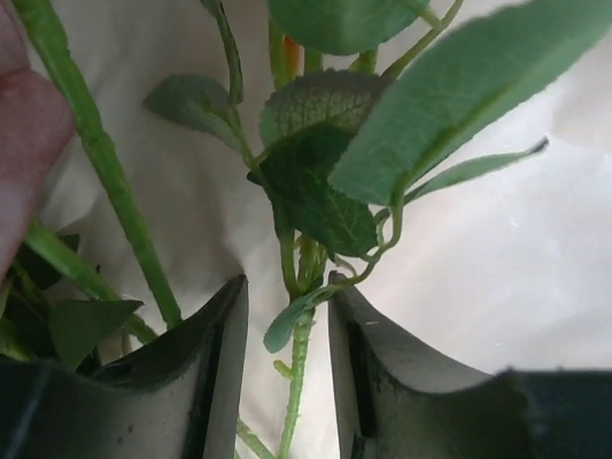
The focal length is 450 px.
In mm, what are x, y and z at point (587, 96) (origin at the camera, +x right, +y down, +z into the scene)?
(82, -39, 133)

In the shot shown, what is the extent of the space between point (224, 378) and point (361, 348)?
0.029m

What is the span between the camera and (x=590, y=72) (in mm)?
128

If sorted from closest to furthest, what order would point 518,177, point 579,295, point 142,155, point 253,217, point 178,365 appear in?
point 178,365, point 142,155, point 253,217, point 518,177, point 579,295

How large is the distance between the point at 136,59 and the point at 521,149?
4.72 inches

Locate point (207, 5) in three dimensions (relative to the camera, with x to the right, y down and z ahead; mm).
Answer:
(-21, -47, 92)

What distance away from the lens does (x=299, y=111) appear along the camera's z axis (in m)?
0.083

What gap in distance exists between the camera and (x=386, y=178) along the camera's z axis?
7.5 cm

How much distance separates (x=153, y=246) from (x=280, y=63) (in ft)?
0.195

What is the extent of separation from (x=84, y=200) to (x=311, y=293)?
61mm

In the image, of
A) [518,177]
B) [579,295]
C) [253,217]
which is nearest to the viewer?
[253,217]

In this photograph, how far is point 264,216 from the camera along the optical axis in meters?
0.132

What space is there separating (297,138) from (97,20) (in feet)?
0.150

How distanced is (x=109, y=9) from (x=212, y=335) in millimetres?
68

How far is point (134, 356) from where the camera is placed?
8.2cm

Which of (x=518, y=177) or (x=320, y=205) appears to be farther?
(x=518, y=177)

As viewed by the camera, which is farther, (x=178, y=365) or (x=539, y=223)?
(x=539, y=223)

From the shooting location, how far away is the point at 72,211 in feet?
0.349

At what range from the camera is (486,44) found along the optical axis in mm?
52

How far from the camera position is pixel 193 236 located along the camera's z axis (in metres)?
0.126

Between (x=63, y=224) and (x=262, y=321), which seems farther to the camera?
(x=262, y=321)

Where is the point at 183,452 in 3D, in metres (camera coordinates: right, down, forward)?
(-0.017, 0.031, 0.062)

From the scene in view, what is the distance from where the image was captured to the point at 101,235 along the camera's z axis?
113mm
